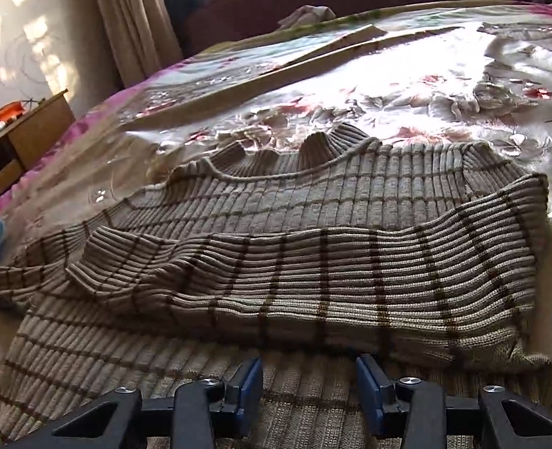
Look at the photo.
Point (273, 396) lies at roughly 0.15 m from the camera.
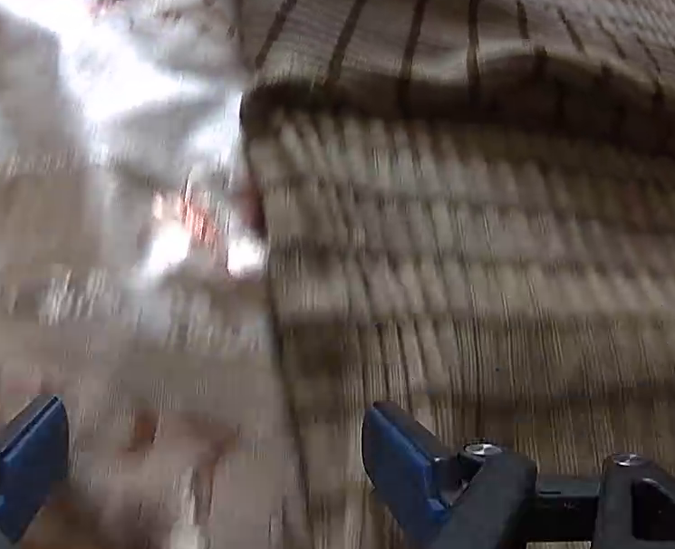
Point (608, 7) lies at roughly 0.37 m from the camera.
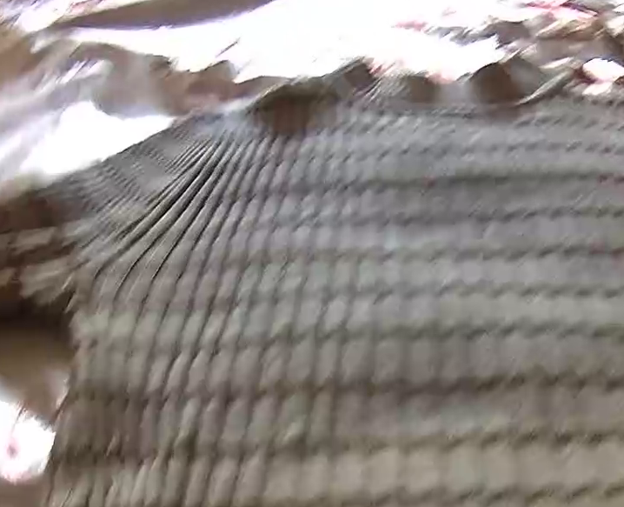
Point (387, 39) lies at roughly 0.50 m from the camera.
